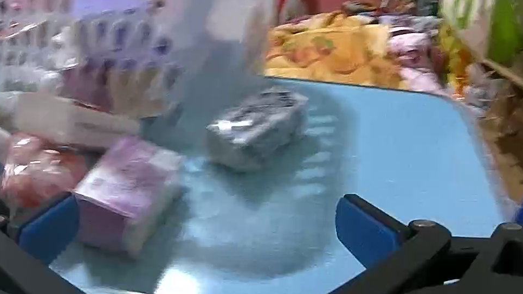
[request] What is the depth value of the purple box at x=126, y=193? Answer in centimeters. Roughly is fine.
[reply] approx. 19 cm
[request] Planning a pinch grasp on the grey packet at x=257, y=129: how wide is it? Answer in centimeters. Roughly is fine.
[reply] approx. 4 cm
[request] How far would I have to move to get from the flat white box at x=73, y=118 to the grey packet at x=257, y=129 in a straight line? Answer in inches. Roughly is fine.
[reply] approx. 4 in
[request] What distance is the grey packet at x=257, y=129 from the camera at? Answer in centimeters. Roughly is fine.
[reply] approx. 24 cm
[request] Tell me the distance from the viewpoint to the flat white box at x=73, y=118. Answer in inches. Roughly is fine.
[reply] approx. 8 in
